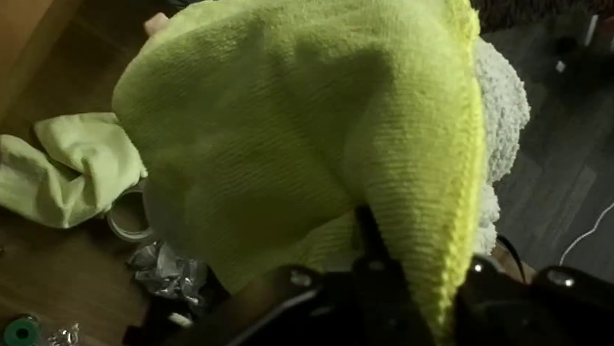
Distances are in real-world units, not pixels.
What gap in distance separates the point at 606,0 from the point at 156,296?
4.148ft

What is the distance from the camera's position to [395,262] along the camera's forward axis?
0.130 metres

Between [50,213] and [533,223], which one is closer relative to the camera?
[50,213]

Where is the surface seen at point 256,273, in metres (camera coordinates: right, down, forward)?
(-0.016, 0.031, 0.164)

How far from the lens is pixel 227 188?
160 mm

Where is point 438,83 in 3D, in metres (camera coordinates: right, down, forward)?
(0.033, -0.023, 0.137)

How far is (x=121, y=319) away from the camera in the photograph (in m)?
0.908

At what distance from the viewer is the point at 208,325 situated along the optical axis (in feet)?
0.339

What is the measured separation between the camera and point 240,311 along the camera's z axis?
0.356ft

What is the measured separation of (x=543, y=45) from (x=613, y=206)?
0.711m

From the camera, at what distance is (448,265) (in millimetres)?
125

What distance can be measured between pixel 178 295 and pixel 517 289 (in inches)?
33.61

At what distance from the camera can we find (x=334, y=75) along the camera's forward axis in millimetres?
143

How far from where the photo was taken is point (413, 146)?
135 mm

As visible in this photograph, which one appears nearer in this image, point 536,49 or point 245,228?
point 245,228

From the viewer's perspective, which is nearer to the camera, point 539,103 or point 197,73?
point 197,73

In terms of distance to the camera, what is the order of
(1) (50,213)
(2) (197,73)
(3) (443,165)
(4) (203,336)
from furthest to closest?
1. (1) (50,213)
2. (2) (197,73)
3. (3) (443,165)
4. (4) (203,336)

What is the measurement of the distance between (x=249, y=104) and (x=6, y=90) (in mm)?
614

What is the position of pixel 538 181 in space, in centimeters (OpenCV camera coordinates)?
(84.6, 3.1, 198.7)

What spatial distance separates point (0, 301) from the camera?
0.837 meters

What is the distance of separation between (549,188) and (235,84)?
2067 millimetres

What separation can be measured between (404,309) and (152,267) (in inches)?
33.57

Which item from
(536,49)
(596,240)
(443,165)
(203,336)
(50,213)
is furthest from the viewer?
(596,240)
